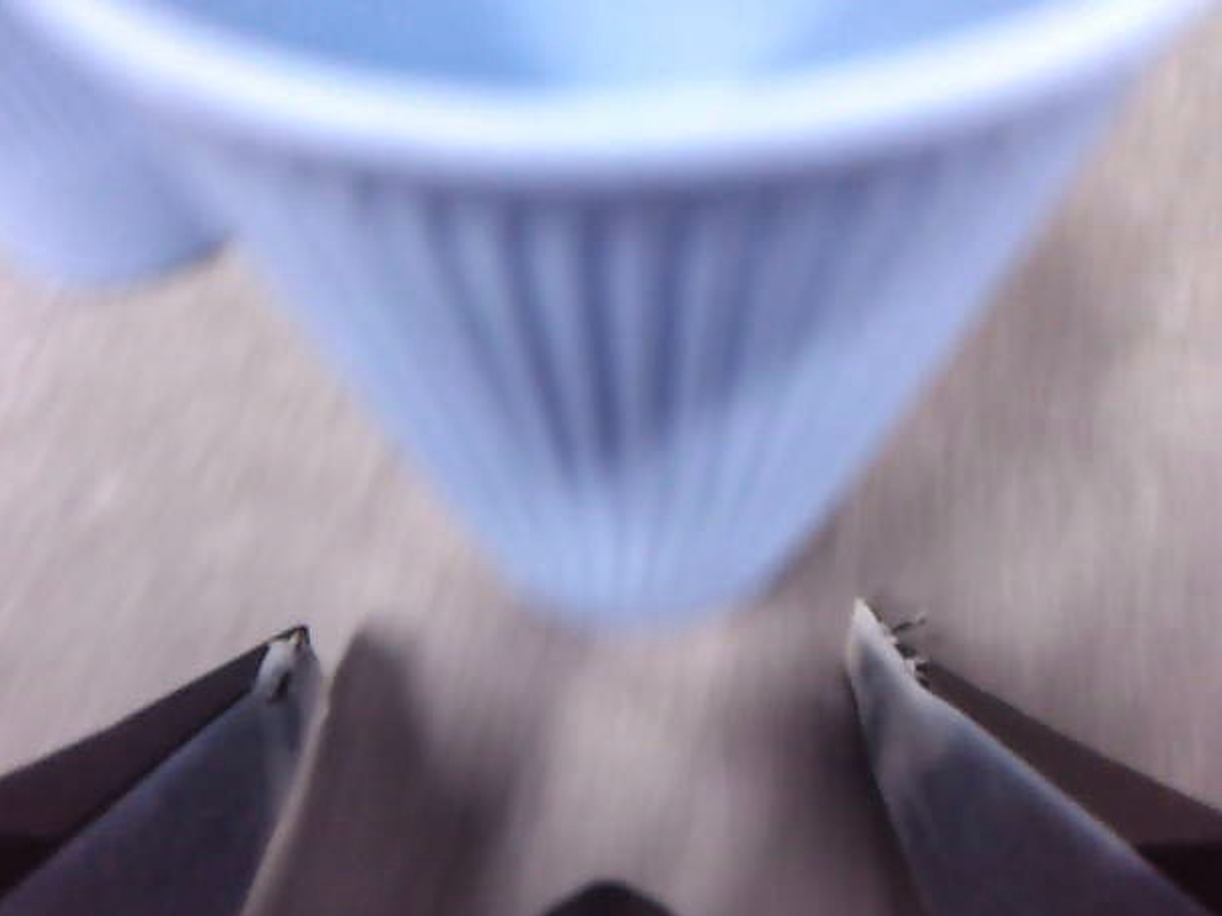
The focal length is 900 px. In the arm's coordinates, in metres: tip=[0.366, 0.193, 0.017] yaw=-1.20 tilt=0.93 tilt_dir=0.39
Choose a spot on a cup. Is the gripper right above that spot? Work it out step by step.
Cup: pixel (619, 403)
Where the gripper would land: (592, 655)
Offset right in the picture ≈ 0.003 m
Offset up in the picture ≈ -0.008 m (measured in the arm's xy plane; from this camera angle, the point appears above the landing spot)
Picture right, in the arm's axes = (cos(yaw), sin(yaw)) = (cos(-1.20), sin(-1.20)) = (0.362, -0.932)
Picture up, in the arm's axes = (-sin(yaw), cos(yaw)) = (0.932, 0.362)
Move = offset right · picture right + offset up · picture up = 0.003 · (0.362, -0.932) + (-0.008) · (0.932, 0.362) = (-0.006, -0.006) m
Target = tip + move = (0.366, 0.193) + (-0.006, -0.006) = (0.360, 0.187) m
Distance to move = √((-0.006)² + (-0.006)²) = 0.008 m
Lined up (within 0.02 m)? 0.008 < 0.02, so yes
